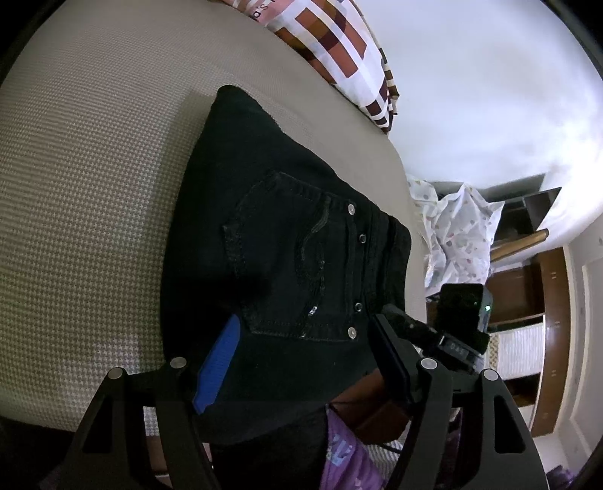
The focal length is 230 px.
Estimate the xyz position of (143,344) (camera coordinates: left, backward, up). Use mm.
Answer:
(87, -100, -50)

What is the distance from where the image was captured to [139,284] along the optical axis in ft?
0.34

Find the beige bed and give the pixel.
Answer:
(94, 188)

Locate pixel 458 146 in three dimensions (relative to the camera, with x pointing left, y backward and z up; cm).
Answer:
(-66.5, -74.2, 46.2)

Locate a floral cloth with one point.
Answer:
[459, 234]

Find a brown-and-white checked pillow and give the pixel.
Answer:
(339, 49)

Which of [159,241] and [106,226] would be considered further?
[159,241]

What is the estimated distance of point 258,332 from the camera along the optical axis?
12.5 centimetres

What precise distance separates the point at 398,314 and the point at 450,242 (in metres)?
1.03

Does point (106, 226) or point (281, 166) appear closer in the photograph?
point (106, 226)

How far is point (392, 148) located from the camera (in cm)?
64.6

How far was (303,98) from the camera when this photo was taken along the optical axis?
27.4 cm

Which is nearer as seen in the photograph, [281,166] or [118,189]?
[118,189]

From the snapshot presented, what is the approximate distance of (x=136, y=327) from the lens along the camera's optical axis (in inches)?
3.89

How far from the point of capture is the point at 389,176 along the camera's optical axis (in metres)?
0.52

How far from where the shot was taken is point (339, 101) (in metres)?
0.37

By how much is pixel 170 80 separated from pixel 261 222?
151mm

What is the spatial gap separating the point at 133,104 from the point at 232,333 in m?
0.17

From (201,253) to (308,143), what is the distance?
0.21 m

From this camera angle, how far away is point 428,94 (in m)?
0.53
